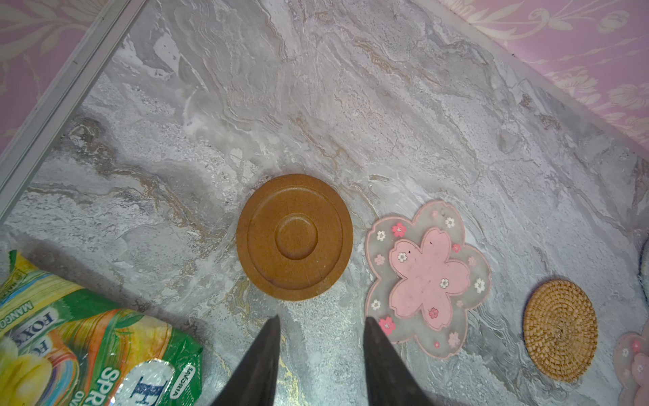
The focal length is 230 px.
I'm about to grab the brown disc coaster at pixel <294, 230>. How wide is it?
10.8 cm.
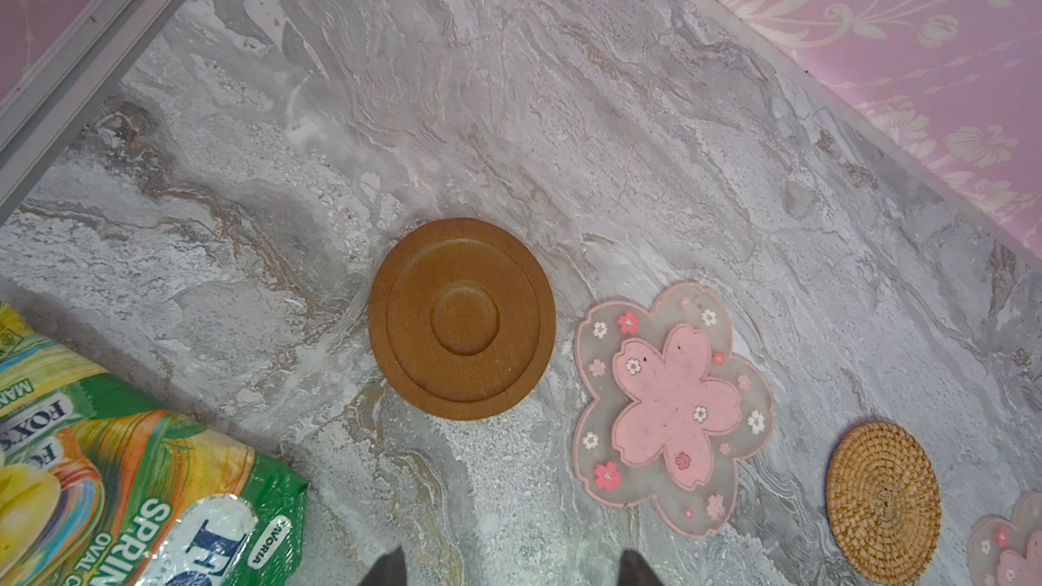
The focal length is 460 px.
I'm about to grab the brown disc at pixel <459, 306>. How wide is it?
10.7 cm.
